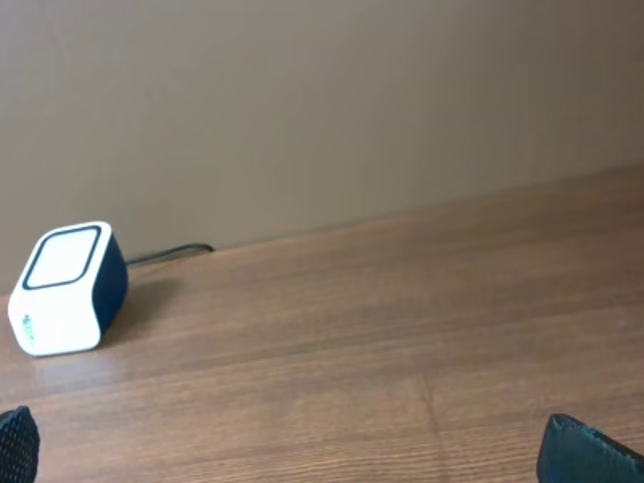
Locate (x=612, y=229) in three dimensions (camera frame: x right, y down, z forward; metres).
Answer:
(0.270, -0.011, 0.503)

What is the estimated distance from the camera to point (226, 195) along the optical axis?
2.004 feet

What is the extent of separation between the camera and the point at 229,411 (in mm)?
376

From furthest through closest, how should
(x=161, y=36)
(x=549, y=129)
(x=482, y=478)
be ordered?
(x=549, y=129) > (x=161, y=36) > (x=482, y=478)

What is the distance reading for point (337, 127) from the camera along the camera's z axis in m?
0.582

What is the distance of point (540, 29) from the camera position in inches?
21.63

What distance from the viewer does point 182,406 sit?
389 mm

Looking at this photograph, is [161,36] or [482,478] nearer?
[482,478]

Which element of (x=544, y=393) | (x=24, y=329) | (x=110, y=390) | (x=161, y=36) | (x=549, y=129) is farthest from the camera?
(x=549, y=129)

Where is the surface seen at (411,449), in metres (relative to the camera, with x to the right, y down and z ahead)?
(0.053, 0.126, 0.317)

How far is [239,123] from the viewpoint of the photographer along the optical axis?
0.573 metres

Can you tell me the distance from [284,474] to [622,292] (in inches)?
11.53

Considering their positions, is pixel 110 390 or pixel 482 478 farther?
pixel 110 390

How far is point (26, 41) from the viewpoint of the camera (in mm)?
521

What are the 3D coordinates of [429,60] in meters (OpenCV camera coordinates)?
(0.111, -0.190, 0.556)

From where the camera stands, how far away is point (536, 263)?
0.476 metres

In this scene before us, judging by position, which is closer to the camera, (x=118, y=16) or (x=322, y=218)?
(x=118, y=16)

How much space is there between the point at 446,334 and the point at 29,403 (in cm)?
35.4

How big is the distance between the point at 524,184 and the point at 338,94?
243 mm

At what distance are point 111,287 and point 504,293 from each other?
14.74 inches

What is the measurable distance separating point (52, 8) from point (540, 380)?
551 mm

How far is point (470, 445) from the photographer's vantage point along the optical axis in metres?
0.312

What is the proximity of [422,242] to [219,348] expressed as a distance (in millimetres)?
237
